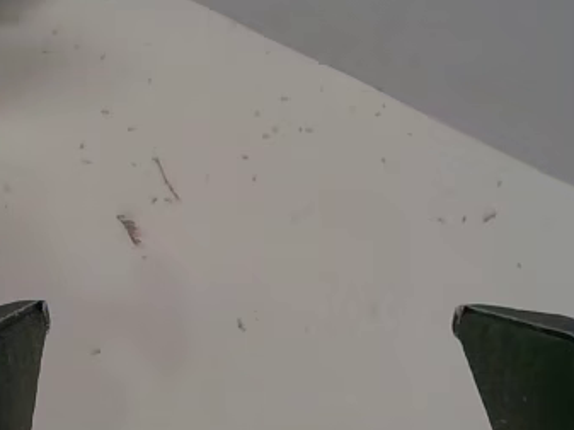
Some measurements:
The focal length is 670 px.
The depth of the spot at (368, 17) is 49.3cm.
Looking at the spot at (217, 239) and the spot at (319, 79), the one further back is the spot at (319, 79).
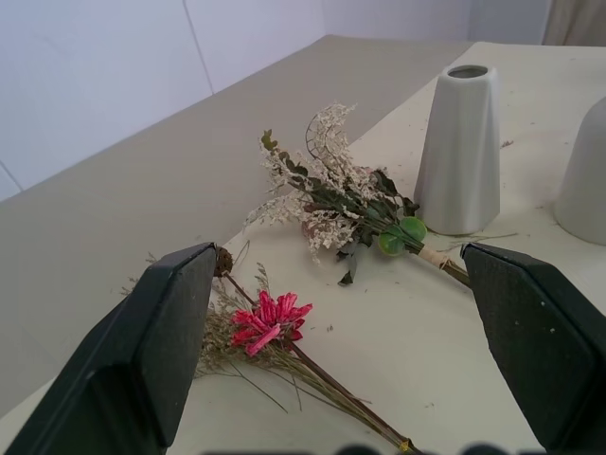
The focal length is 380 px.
The depth of the spot at (511, 318) is 8.1cm.
Looking at the spot at (334, 142) and the spot at (176, 200), the one further back is the spot at (176, 200).
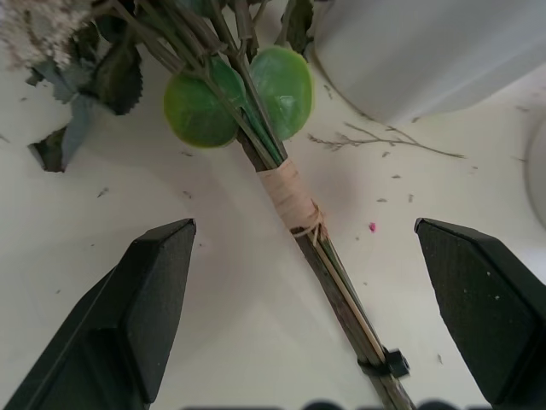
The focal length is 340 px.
The depth of the spot at (113, 202) is 12.3cm.
Looking at the spot at (333, 140) and the spot at (454, 307), the one further back is the spot at (333, 140).
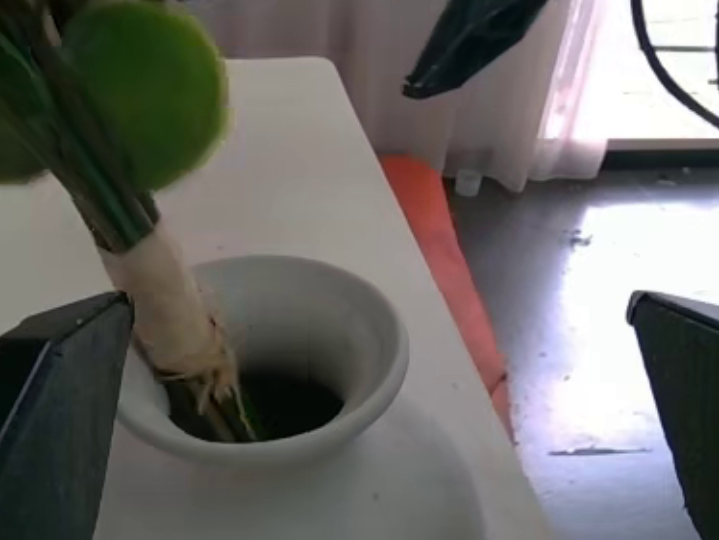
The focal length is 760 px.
The depth of the spot at (25, 87) is 9.5cm.
Looking at the spot at (341, 206) and the spot at (706, 490), the one further back is the spot at (341, 206).
